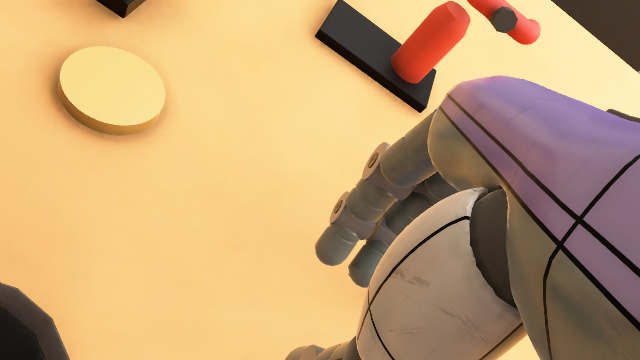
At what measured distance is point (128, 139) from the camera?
369mm

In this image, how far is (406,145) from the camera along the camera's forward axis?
15.5cm

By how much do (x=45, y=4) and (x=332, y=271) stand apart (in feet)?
1.02

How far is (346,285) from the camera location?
401 mm

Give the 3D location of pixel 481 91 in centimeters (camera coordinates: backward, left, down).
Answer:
(-11.6, -3.8, -2.1)

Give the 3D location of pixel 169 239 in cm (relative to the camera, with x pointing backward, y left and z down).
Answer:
(-34.6, 10.5, 4.1)

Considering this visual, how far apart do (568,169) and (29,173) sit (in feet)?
1.09

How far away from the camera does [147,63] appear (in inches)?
15.64

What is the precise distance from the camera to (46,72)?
36.3 centimetres

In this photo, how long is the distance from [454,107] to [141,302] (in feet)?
0.85

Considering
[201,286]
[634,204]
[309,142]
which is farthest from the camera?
[309,142]

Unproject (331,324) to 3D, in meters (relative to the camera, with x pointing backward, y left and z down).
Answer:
(-0.376, -0.009, 0.109)

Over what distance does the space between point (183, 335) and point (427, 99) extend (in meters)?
0.38

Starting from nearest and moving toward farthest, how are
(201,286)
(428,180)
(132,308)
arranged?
(428,180), (132,308), (201,286)

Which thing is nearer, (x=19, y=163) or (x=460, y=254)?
(x=460, y=254)

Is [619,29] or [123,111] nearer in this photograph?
[123,111]

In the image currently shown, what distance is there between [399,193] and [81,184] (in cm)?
24.6

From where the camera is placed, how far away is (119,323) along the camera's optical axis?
0.30 m

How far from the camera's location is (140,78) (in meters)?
0.39

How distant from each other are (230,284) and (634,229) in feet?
1.03

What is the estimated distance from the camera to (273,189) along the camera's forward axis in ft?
1.35

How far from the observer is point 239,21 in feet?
1.64

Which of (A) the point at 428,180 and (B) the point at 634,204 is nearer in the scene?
(B) the point at 634,204
